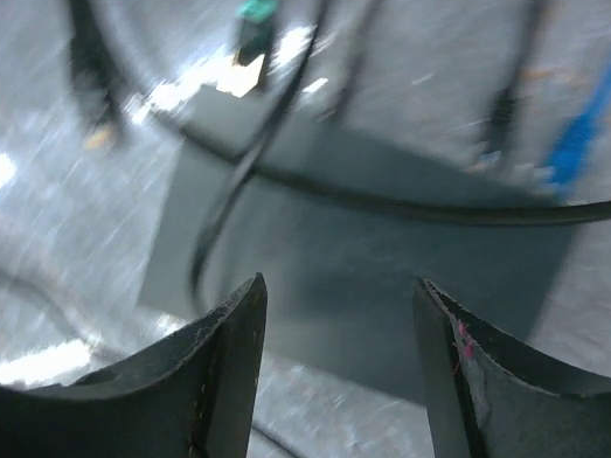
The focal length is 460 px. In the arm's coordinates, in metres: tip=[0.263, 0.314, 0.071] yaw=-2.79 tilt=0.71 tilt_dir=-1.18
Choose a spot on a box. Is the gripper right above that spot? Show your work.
Box: pixel (359, 237)
Spot straight below the gripper: (344, 254)
Gap right in the image ~ 0.007 m
Gap up in the image ~ 0.007 m
Image right, in the arm's axes = (cos(yaw), sin(yaw)) = (cos(-2.79), sin(-2.79)) = (-0.939, -0.344)
Image up, in the arm's axes = (-sin(yaw), cos(yaw)) = (0.344, -0.939)
Move = gap right * image right + gap up * image up = 0.007 * (-0.939, -0.344) + 0.007 * (0.344, -0.939) = (-0.004, -0.009) m
New position = tip + move = (0.263, 0.314) + (-0.004, -0.009) = (0.259, 0.305) m
Length of the move = sqrt((-0.004)**2 + (-0.009)**2) = 0.010 m
Lined up (within 0.02 m)? 0.010 < 0.02, so yes
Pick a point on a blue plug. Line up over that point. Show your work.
Blue plug: pixel (571, 151)
Spot straight below the gripper: (344, 254)
Gap right in the image ~ 0.096 m
Gap up in the image ~ 0.045 m
Image right, in the arm's axes = (cos(yaw), sin(yaw)) = (cos(-2.79), sin(-2.79)) = (-0.939, -0.344)
Image up, in the arm's axes = (-sin(yaw), cos(yaw)) = (0.344, -0.939)
Move = gap right * image right + gap up * image up = 0.096 * (-0.939, -0.344) + 0.045 * (0.344, -0.939) = (-0.075, -0.075) m
New position = tip + move = (0.263, 0.314) + (-0.075, -0.075) = (0.188, 0.239) m
Length of the move = sqrt((-0.075)**2 + (-0.075)**2) = 0.106 m
Lined up already (within 0.02 m)? 0.106 >= 0.02, so no
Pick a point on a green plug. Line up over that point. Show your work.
Green plug: pixel (254, 11)
Spot straight below the gripper: (344, 254)
Gap right in the image ~ -0.036 m
Gap up in the image ~ 0.104 m
Image right, in the arm's axes = (cos(yaw), sin(yaw)) = (cos(-2.79), sin(-2.79)) = (-0.939, -0.344)
Image up, in the arm's axes = (-sin(yaw), cos(yaw)) = (0.344, -0.939)
Move = gap right * image right + gap up * image up = -0.036 * (-0.939, -0.344) + 0.104 * (0.344, -0.939) = (0.070, -0.085) m
New position = tip + move = (0.263, 0.314) + (0.070, -0.085) = (0.333, 0.229) m
Length of the move = sqrt(0.070**2 + (-0.085)**2) = 0.110 m
Lined up already (within 0.02 m)? 0.110 >= 0.02, so no
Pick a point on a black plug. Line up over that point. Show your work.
Black plug: pixel (495, 132)
Spot straight below the gripper: (344, 254)
Gap right in the image ~ 0.065 m
Gap up in the image ~ 0.053 m
Image right, in the arm's axes = (cos(yaw), sin(yaw)) = (cos(-2.79), sin(-2.79)) = (-0.939, -0.344)
Image up, in the arm's axes = (-sin(yaw), cos(yaw)) = (0.344, -0.939)
Move = gap right * image right + gap up * image up = 0.065 * (-0.939, -0.344) + 0.053 * (0.344, -0.939) = (-0.043, -0.072) m
New position = tip + move = (0.263, 0.314) + (-0.043, -0.072) = (0.220, 0.242) m
Length of the move = sqrt((-0.043)**2 + (-0.072)**2) = 0.084 m
Lined up already (within 0.02 m)? 0.084 >= 0.02, so no
